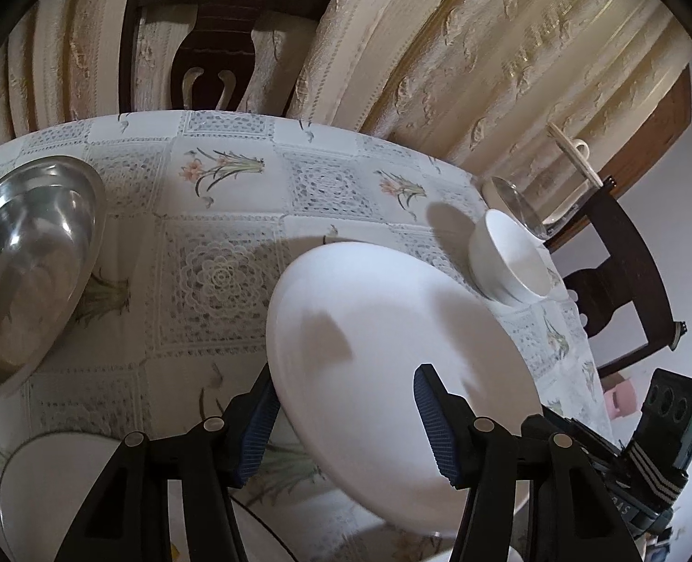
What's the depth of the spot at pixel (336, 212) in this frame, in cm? Approximately 24.9 centimeters.
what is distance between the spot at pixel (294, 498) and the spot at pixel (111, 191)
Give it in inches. Approximately 10.0 inches.
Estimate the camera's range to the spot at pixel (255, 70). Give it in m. Approximately 0.430 meters.
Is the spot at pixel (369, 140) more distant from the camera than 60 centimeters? No.
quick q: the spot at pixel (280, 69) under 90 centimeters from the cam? Yes.
